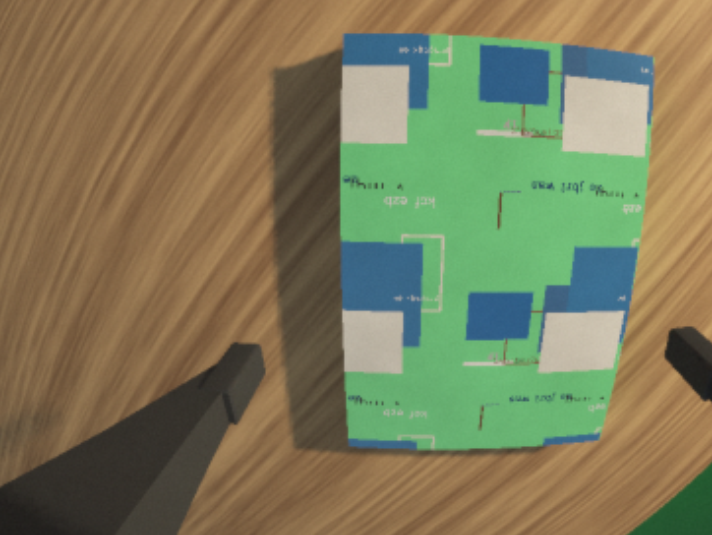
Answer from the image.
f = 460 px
line length the book at pixel 486,237 to the point at 77,205 ... 23.4 cm
the point at 530,370 z distance from camera ... 22.3 cm
the book at pixel 486,237 depth from viewpoint ... 20.4 cm
shallower of the point at 490,353 and the point at 91,303 ... the point at 490,353
depth of the point at 46,362 ... 29.1 cm
the point at 77,205 camera range ... 24.7 cm
camera range to the point at 183,219 ... 24.0 cm
